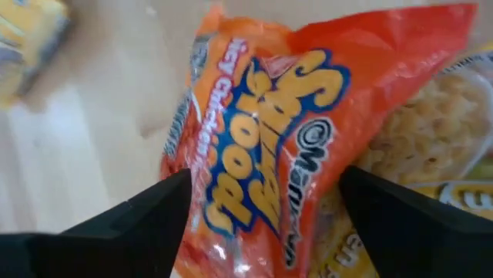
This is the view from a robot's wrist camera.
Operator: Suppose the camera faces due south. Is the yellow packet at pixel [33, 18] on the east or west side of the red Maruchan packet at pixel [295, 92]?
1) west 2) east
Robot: 2) east
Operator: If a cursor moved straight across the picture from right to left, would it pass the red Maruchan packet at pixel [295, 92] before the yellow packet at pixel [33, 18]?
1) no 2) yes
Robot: 2) yes
